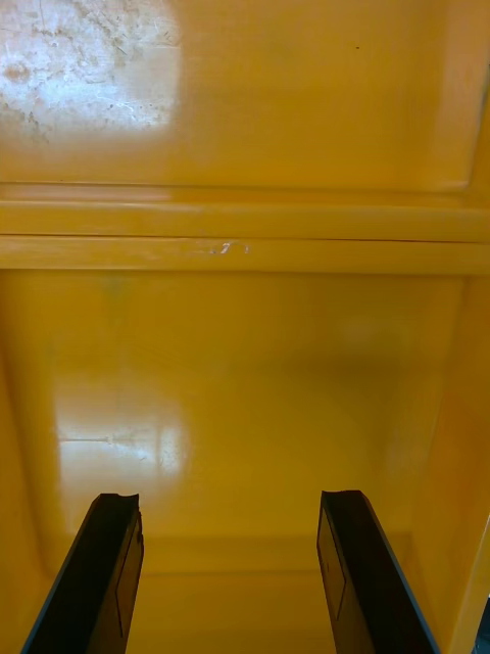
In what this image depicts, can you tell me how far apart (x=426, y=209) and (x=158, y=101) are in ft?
0.489

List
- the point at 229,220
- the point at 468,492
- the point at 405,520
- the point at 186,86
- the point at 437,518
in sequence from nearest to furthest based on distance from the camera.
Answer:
the point at 229,220 < the point at 186,86 < the point at 468,492 < the point at 437,518 < the point at 405,520

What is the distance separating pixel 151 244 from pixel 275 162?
0.095 meters

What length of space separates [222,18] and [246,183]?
3.23 inches

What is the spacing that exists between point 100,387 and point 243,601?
0.675 ft

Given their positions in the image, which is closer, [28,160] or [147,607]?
[28,160]

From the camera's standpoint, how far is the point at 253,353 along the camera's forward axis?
0.266 metres

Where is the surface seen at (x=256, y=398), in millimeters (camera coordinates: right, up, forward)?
(15, -56, 277)

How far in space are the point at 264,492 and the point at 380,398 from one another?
0.369 feet

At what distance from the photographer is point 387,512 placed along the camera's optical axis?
1.034 feet

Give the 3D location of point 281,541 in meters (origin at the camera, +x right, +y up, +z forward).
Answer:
(0.037, -0.180, 0.321)

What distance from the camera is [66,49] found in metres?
0.207

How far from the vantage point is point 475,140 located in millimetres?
227

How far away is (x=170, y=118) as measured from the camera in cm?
21.9

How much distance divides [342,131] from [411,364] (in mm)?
156

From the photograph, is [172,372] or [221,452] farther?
[221,452]

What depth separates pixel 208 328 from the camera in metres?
0.259

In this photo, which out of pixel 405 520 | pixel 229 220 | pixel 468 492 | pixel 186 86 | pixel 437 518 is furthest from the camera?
pixel 405 520

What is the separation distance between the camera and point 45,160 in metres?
0.224

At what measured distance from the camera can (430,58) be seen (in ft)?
0.698

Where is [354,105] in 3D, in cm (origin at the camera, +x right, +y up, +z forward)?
(6.6, 11.6, 21.9)

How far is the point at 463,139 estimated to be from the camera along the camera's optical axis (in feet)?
0.744

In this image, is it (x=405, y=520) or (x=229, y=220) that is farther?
(x=405, y=520)
